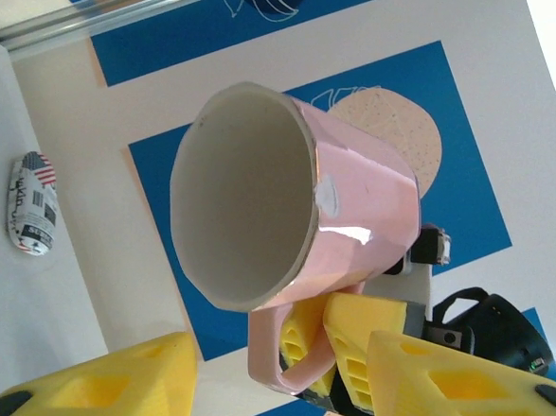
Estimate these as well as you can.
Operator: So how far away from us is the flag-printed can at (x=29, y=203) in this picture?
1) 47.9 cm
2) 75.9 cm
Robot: 1
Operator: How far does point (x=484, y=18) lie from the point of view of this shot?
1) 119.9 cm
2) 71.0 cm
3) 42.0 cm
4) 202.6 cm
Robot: 2
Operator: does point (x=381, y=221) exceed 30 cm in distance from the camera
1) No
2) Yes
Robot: 1
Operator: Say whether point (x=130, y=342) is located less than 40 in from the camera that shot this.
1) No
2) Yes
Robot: 2
